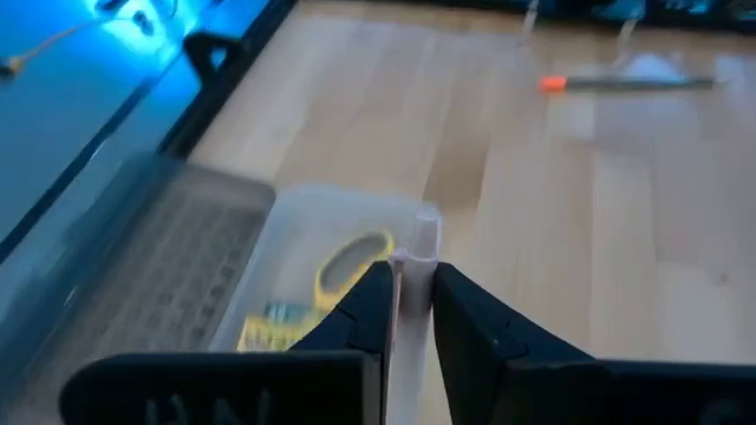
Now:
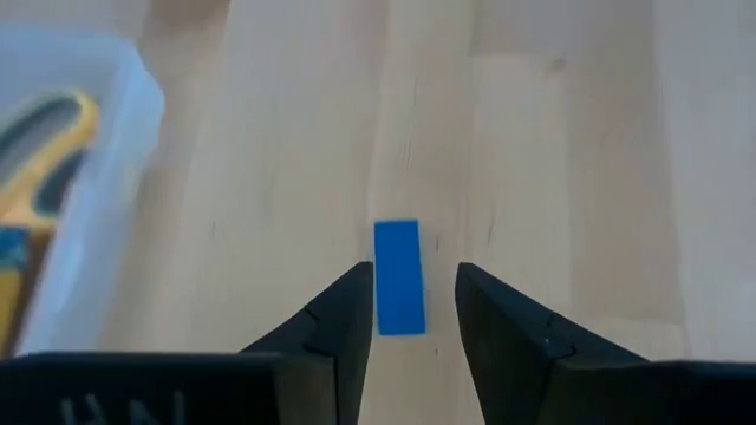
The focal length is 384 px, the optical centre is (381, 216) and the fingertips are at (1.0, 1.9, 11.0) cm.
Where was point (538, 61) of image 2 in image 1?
[709, 274]
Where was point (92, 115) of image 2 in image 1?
[392, 246]
